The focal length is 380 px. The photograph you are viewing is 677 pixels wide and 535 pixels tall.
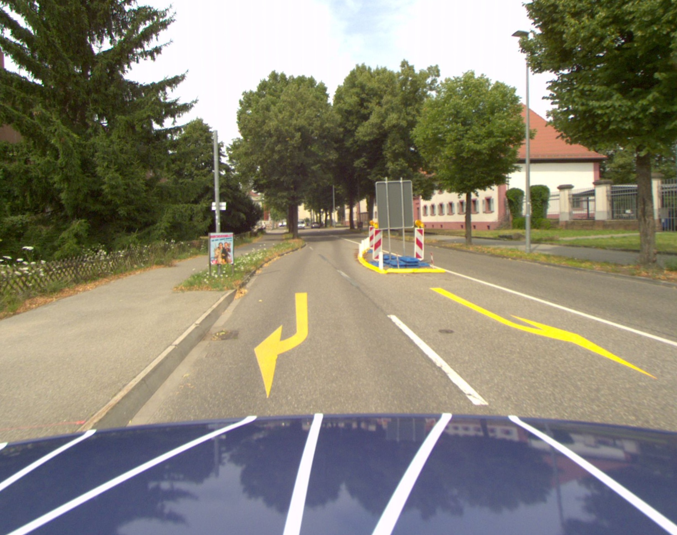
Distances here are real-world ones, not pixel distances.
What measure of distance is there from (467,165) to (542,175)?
24559mm

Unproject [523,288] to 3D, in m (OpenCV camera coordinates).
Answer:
(4.48, 0.46, 9.65)

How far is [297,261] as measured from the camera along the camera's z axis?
1572cm

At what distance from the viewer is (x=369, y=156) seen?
119ft

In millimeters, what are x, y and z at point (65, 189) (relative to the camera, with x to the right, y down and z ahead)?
(-10123, -2858, 13247)

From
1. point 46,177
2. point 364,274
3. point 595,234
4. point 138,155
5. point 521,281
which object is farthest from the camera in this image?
point 595,234

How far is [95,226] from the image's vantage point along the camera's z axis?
13.8 m

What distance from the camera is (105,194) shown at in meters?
14.0

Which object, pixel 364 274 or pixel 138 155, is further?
pixel 138 155

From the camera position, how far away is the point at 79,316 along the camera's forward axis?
6.68m

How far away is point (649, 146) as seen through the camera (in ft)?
30.0

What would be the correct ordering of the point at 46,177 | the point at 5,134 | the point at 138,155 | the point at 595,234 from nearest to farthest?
the point at 46,177 → the point at 138,155 → the point at 5,134 → the point at 595,234

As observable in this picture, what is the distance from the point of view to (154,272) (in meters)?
12.4

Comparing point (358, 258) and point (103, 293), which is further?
point (358, 258)

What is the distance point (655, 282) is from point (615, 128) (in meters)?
3.78

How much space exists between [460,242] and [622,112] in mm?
15051

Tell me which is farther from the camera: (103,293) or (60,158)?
(60,158)

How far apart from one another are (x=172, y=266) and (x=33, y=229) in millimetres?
6330

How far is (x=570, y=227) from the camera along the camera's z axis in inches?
1171

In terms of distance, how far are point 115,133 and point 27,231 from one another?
5.26 meters

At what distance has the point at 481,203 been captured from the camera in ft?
140

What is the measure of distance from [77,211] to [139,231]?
9.25 ft

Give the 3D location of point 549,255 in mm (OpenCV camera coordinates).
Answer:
(8298, -540, 15531)
